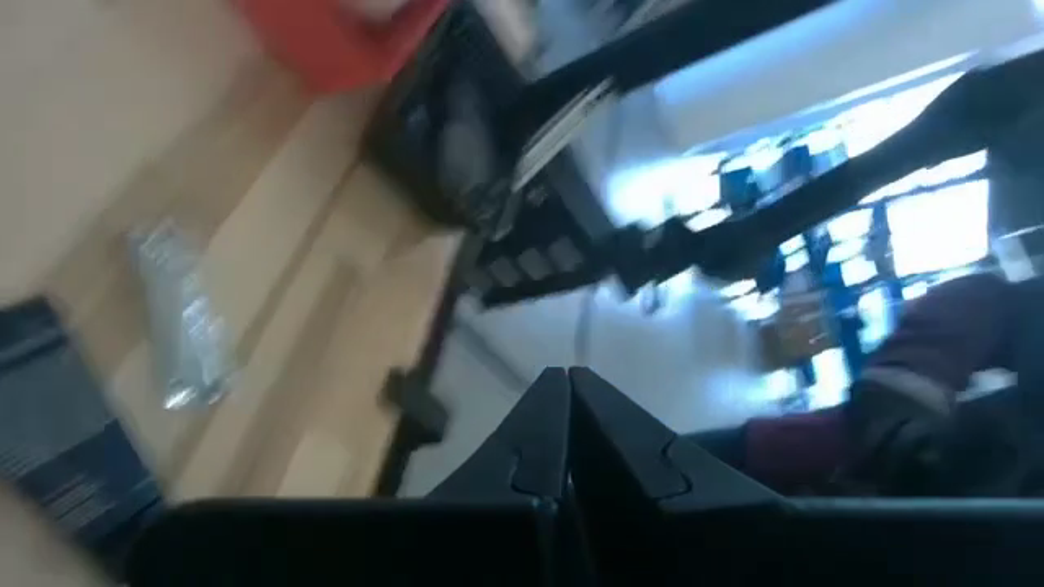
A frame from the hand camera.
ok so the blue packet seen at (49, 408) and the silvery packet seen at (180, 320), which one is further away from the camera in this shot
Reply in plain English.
Of the blue packet seen at (49, 408) and the silvery packet seen at (180, 320), the one with the larger depth is the silvery packet.
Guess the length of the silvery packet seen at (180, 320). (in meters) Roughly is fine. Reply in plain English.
Lengthwise, the silvery packet seen at (180, 320) comes in at around 0.08 m.
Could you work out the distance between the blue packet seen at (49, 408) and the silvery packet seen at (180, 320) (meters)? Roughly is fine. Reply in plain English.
The 3D distance between the blue packet seen at (49, 408) and the silvery packet seen at (180, 320) comes to 0.06 m.
